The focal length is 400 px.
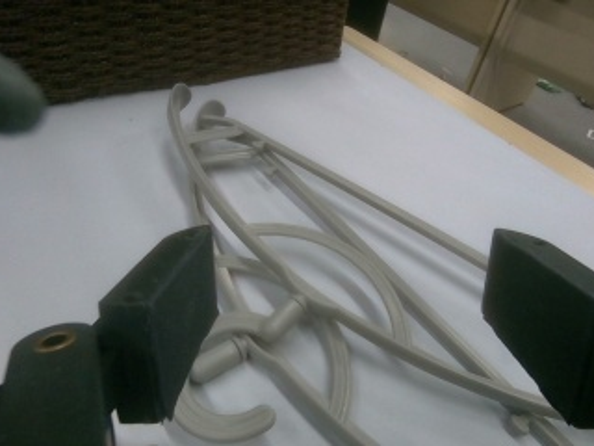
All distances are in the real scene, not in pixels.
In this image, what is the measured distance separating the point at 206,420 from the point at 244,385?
2.4 centimetres

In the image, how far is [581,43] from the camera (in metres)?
1.343

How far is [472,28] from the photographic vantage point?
1.628m

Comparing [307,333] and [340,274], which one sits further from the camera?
[340,274]

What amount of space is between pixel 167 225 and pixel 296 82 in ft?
0.848

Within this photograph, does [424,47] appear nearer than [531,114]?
No

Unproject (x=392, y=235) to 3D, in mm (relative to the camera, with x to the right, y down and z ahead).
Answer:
(71, 9, 297)

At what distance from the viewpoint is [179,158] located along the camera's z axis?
334 millimetres

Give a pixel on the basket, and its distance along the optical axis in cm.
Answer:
[153, 36], 37.9 cm

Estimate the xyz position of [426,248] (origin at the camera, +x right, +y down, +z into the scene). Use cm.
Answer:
(9.4, 1.8, 29.1)

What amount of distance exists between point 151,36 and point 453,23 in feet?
5.503

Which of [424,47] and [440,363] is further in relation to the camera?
[424,47]

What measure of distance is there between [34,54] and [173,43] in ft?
0.381

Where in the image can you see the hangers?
[292,231]

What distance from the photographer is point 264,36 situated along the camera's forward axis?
0.438m

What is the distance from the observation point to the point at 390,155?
37.3 cm

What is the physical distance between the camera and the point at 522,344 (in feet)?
0.278

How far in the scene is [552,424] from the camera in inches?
7.79

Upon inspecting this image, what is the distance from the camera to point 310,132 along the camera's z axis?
1.265 ft
